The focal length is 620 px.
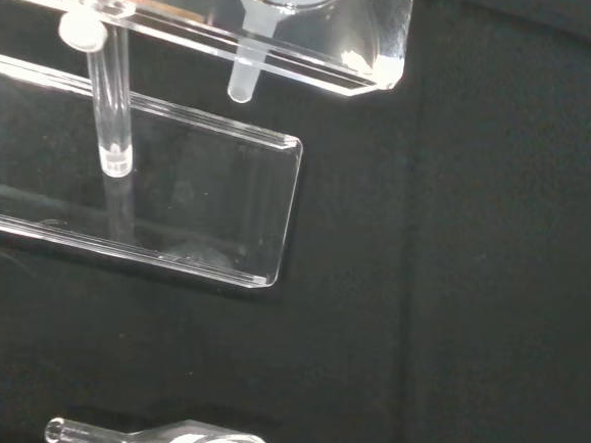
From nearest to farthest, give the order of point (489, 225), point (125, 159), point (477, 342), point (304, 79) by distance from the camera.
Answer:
1. point (304, 79)
2. point (125, 159)
3. point (477, 342)
4. point (489, 225)

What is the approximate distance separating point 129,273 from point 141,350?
41 millimetres

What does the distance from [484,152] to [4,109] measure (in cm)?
29.2

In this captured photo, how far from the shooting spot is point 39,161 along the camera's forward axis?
33.8 centimetres

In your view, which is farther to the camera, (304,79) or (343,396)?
(343,396)

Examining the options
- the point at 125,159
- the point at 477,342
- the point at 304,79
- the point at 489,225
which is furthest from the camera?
the point at 489,225

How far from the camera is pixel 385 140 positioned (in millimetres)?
398

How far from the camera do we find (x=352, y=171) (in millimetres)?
383

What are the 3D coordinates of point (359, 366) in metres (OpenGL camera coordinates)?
(0.035, -0.079, -0.338)

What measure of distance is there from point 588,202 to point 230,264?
246mm

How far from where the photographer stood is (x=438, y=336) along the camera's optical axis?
35.6 centimetres

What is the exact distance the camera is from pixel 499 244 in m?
0.39

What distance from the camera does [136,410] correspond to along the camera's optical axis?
0.30 meters

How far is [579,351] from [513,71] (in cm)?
19.9

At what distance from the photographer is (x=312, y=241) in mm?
359

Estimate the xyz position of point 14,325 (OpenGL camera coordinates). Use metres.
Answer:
(-0.135, -0.050, -0.306)

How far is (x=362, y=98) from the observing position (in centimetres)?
40.6

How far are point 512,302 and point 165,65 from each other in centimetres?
25.4

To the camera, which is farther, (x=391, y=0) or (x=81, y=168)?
(x=81, y=168)

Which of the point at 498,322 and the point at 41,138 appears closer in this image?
the point at 41,138

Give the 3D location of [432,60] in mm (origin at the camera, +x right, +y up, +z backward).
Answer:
(95, 111, -432)

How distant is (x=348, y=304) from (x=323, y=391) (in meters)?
0.05

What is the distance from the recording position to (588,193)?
0.42m
